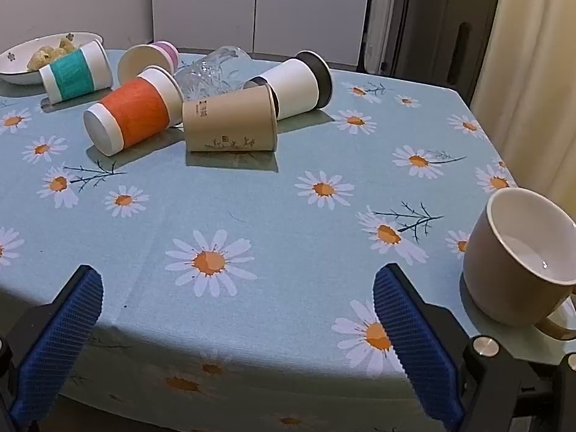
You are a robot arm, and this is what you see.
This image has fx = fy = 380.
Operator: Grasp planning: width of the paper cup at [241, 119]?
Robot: 2.2 inches
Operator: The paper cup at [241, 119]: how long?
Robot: 3.5 inches
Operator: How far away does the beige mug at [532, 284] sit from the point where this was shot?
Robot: 6.9 inches
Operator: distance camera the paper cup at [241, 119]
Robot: 13.9 inches
